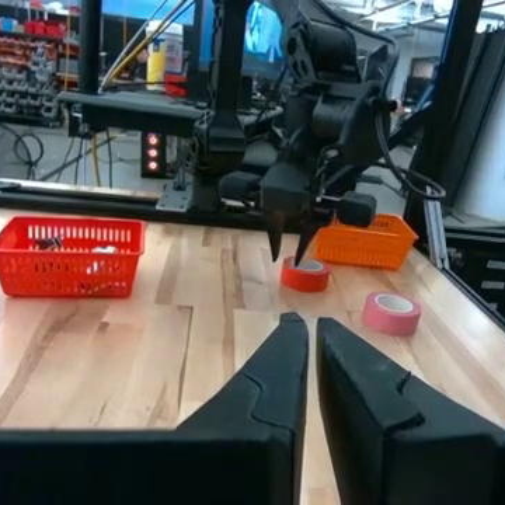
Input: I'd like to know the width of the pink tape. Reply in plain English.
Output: The real width of the pink tape is roughly 2.5 in.
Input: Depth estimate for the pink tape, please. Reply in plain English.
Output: The pink tape lies at roughly 20.2 in from the camera.
